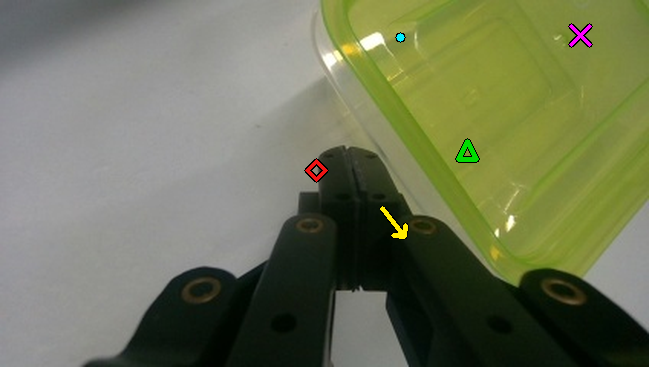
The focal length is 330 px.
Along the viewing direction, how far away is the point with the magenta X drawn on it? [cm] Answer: 18cm
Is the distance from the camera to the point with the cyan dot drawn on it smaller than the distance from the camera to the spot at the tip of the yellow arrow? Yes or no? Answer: No
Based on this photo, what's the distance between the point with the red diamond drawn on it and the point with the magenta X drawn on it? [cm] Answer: 17cm
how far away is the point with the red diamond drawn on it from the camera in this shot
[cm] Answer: 13cm
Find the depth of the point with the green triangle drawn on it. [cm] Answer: 14cm
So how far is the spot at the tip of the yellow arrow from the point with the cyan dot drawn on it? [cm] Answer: 10cm
